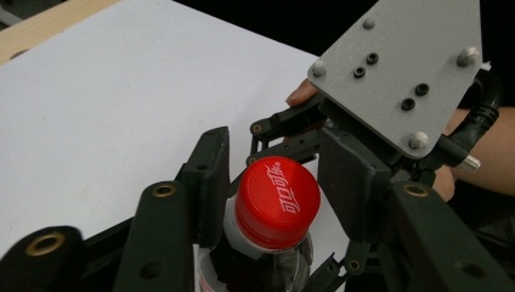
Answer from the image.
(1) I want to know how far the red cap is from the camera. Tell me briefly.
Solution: Maybe 3.8 inches.
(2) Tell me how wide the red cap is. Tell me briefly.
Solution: Just about 1.1 inches.
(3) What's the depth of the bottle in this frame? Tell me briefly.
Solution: Somewhere near 4.4 inches.
